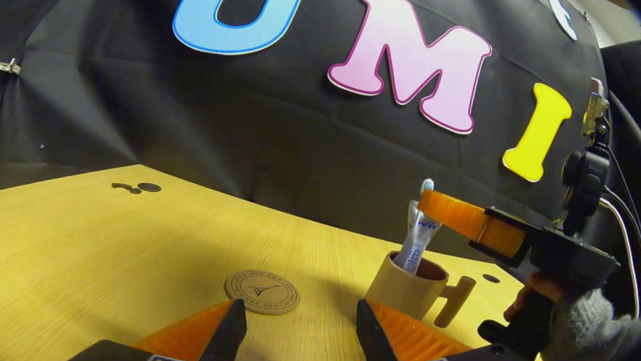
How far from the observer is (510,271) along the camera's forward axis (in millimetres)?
665

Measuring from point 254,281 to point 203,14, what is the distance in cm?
61.4

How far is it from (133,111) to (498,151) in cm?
93.6

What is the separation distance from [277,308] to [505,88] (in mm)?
716

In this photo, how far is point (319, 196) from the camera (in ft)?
2.006

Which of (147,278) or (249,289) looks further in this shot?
(249,289)

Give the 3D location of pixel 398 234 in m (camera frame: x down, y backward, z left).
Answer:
(0.156, -0.637, -0.201)

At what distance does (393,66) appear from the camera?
0.492 metres

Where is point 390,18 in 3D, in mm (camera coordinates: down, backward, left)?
(-404, -457, -158)

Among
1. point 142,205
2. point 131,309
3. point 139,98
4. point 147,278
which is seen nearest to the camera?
point 131,309

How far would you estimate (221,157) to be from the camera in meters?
0.584

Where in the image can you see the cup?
(403, 286)

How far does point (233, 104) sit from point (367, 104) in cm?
28.8

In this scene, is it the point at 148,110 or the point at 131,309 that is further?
the point at 148,110

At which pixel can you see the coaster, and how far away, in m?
[262, 291], 0.284 m

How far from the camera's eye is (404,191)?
0.593 meters

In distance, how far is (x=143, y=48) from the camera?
0.459 metres

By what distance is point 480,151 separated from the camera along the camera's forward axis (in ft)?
1.818

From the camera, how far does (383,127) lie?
54.0cm
